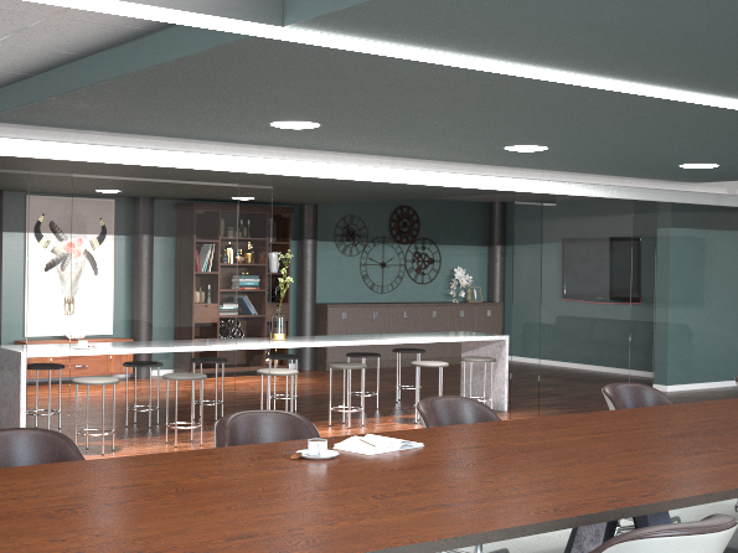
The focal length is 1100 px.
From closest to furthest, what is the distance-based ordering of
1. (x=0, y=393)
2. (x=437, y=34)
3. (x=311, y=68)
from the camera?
(x=437, y=34) < (x=311, y=68) < (x=0, y=393)

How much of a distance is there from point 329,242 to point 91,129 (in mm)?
8304

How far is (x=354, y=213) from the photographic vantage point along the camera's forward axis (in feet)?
46.7

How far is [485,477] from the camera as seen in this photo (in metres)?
3.38

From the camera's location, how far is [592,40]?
10.8ft

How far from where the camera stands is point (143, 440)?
20.3ft

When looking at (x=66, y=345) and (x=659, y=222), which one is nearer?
(x=66, y=345)

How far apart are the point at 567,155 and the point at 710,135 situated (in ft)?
4.11

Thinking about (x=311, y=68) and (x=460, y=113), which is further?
(x=460, y=113)

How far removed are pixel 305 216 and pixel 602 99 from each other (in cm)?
923

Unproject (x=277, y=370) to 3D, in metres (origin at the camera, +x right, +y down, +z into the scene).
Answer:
(-0.71, 0.72, 8.46)

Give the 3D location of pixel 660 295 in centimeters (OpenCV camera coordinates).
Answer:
(232, 15, 884)

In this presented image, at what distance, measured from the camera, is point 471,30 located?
10.4 feet

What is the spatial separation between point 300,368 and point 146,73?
32.1 feet

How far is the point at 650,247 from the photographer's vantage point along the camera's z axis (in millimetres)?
8751

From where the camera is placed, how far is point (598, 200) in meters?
8.38

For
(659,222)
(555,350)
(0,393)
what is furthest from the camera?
(659,222)

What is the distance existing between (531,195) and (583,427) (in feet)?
12.1

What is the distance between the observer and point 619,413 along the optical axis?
4921 millimetres

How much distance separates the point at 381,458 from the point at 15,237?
2.89 m

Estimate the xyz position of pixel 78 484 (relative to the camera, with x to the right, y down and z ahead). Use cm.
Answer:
(-84, 60, 315)

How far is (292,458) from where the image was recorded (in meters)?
3.61

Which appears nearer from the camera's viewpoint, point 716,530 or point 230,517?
point 716,530
